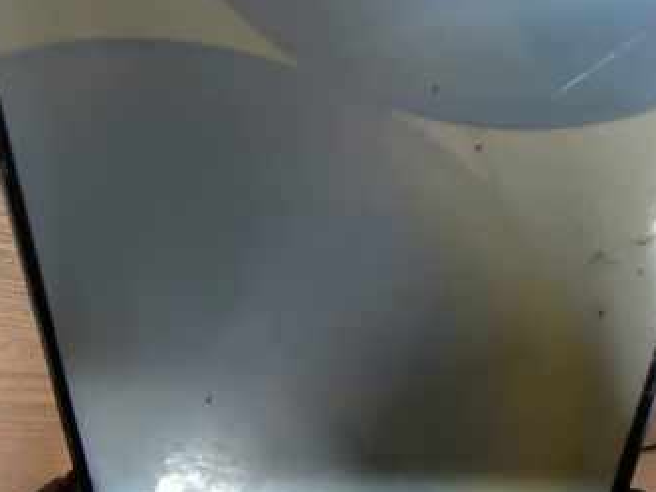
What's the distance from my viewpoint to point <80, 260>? 2.8 inches
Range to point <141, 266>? 2.8 inches
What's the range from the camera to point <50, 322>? 3.0 inches
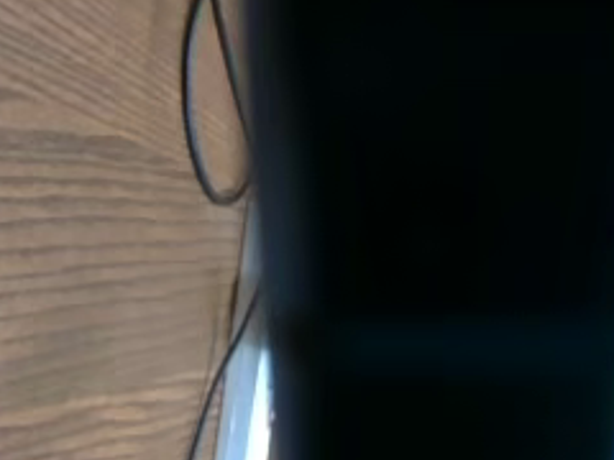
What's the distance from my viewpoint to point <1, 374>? 12.9 inches
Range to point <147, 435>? 18.4 inches
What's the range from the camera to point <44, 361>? 14.1 inches
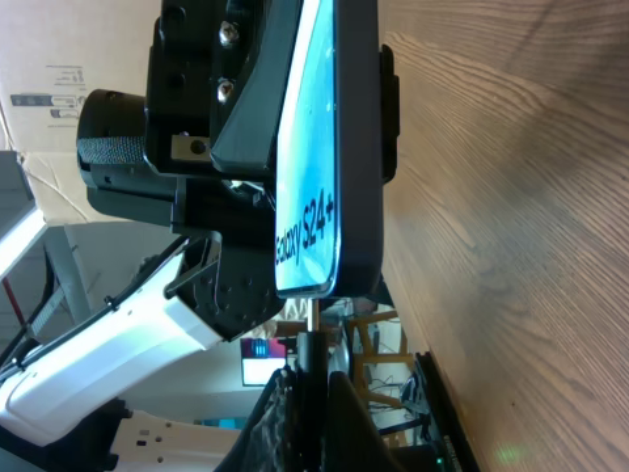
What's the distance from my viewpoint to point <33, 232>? 88.6 inches
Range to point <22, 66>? 26.9 inches
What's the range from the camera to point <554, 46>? 11.1 inches
